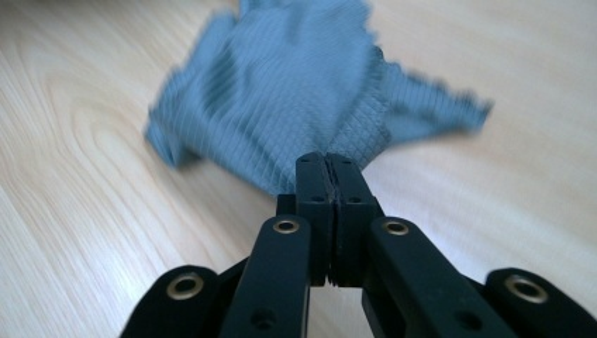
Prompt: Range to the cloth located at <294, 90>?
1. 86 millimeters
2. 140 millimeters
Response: 2

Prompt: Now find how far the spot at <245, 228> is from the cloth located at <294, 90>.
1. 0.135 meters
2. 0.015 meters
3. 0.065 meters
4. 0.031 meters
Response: 3

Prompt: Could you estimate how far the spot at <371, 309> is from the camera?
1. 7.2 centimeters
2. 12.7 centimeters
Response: 1

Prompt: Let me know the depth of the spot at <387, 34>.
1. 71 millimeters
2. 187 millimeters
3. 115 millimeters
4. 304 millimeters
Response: 2

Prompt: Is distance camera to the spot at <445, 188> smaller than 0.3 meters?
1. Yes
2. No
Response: 1

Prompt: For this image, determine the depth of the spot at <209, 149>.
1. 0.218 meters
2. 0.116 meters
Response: 2

